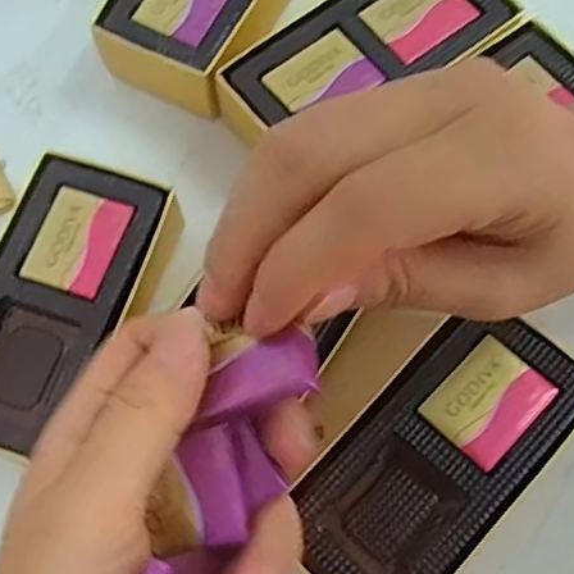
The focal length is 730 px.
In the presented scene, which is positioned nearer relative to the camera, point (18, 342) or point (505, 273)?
point (505, 273)

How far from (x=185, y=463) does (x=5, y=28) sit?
0.257 metres

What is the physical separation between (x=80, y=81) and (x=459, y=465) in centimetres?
23.5

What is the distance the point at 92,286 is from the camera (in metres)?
0.268

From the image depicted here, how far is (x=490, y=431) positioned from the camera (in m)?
0.245

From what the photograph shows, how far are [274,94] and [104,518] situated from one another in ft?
0.640

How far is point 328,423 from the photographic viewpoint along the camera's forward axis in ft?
0.911

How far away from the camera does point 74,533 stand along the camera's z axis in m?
0.152

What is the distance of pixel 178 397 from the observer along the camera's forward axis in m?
0.164

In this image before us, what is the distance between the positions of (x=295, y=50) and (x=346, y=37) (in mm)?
21

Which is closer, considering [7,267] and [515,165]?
[515,165]

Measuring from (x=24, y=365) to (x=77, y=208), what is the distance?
6.4 centimetres

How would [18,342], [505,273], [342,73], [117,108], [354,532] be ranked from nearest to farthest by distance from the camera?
[505,273]
[354,532]
[18,342]
[342,73]
[117,108]

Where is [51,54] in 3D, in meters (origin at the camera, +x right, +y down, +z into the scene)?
(-0.108, -0.105, 0.343)

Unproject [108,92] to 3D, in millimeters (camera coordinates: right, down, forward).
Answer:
(-80, -86, 335)

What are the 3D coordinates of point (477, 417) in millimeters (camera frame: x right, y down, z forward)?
(65, 45, 247)

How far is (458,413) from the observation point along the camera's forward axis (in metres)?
0.247

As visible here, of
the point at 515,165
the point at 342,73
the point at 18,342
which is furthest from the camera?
the point at 342,73

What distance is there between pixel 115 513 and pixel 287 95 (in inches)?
7.62

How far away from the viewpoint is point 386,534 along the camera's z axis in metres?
0.236

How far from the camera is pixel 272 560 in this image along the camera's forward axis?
0.546 ft

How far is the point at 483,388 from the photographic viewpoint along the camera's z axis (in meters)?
0.250

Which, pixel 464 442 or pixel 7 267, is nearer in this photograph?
pixel 464 442
